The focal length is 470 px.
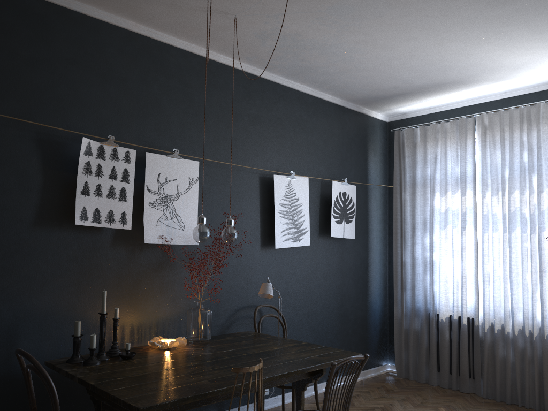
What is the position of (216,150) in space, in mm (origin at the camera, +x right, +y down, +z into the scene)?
(-474, -514, 3909)

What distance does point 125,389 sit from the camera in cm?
226

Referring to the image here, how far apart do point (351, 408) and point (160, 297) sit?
2.01 meters

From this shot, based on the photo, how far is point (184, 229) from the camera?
11.6 ft

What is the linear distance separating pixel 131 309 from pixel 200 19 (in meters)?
2.09

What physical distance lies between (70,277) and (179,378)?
1.09 meters

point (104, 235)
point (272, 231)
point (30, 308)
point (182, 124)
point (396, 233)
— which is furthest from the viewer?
point (396, 233)

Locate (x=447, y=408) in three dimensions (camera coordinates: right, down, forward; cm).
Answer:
(155, 175, 424)

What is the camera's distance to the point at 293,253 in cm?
450

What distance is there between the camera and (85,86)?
3.16 meters

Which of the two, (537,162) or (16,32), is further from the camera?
(537,162)

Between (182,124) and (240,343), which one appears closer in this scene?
(240,343)

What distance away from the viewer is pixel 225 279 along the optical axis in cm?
392

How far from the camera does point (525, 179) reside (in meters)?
4.41

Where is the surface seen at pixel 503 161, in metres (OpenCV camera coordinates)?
(2.19, -0.49, 4.54)

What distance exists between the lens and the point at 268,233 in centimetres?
428

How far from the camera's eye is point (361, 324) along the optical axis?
521cm

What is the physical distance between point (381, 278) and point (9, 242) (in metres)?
3.96

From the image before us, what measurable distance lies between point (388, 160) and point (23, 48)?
13.3 feet

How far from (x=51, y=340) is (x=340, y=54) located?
9.82 feet

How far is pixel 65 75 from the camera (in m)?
3.07

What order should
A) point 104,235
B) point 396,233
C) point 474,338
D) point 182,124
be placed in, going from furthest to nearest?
point 396,233, point 474,338, point 182,124, point 104,235

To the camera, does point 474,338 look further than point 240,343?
Yes
